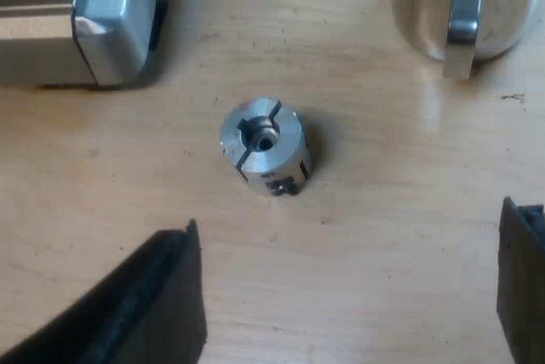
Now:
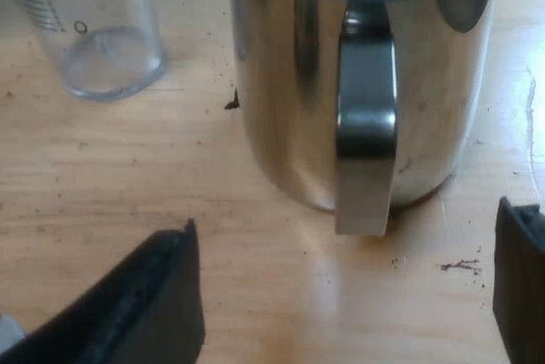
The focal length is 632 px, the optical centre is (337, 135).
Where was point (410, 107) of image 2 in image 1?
[491, 10]
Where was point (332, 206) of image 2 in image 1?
[442, 58]
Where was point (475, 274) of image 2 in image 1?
[521, 102]
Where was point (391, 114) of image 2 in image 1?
[476, 23]
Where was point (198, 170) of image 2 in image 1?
[362, 29]
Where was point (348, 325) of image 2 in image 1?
[444, 124]
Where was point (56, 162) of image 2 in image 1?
[280, 20]
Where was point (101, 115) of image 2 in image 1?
out of view
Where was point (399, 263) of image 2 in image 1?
[477, 93]
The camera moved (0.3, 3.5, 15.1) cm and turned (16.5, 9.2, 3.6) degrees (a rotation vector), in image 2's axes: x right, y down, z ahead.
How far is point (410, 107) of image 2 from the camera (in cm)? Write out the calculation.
Match in image 1: (491, 10)
Lens distortion: small
Corrected for the turn = (491, 10) rotated by (-16.5, -9.2, -3.6) degrees = (382, 189)
Parallax in y = 189 - 107 = 82 px
Pixels from centre = 189 - 135 = 54 px
Depth = (focal length · move down - pixels from centre · move ahead) / parallax = (632 · 3.5 - 54 · 15.1) / 82 = (2212 - 815.4) / 82 = 1396.6 / 82 = 17.0 cm
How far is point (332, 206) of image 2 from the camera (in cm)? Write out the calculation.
Match in image 1: (442, 58)
Lens distortion: small
Corrected for the turn = (442, 58) rotated by (-16.5, -9.2, -3.6) degrees = (340, 238)
Parallax in y = 238 - 206 = 32 px
Pixels from centre = 238 - 135 = 103 px
Depth = (focal length · move down - pixels from centre · move ahead) / parallax = (632 · 3.5 - 103 · 15.1) / 32 = (2212 - 1555.3) / 32 = 656.7 / 32 = 20.5 cm
